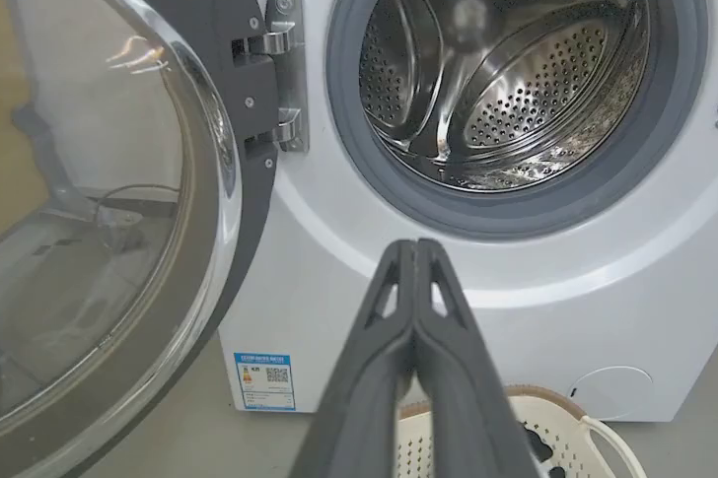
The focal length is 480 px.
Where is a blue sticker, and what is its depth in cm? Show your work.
Pixel: (264, 369)
Edge pixels: (238, 381), (292, 381)
Span in pixels = 292 - 238 = 54 px
Physical span ≈ 7.0 cm
Depth = focal length · physical span / span in pixels = 480 · 7.0 / 54 = 62.2 cm
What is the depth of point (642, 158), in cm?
47.4
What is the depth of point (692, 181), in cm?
48.7
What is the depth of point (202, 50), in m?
0.318
